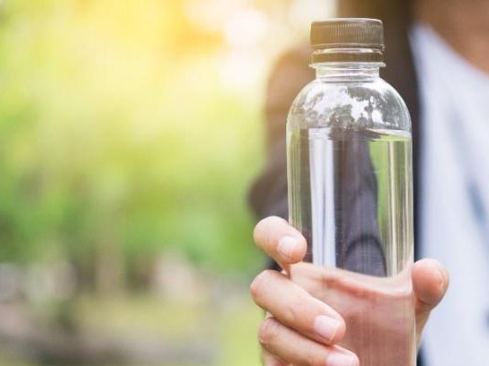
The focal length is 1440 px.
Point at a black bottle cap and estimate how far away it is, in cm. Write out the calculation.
Location: (346, 34)
Opposite edges: (310, 34), (382, 34)
Apparent size = 382 - 310 = 72 px
Real size ≈ 3.6 cm
Distance from the camera = focal length × real size / apparent size = 1440 × 3.6 / 72 = 72.0 cm
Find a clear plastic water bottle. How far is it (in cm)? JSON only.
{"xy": [355, 248], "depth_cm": 75.5}
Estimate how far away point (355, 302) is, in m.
0.750
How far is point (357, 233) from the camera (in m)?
0.759
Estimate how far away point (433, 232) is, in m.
1.004
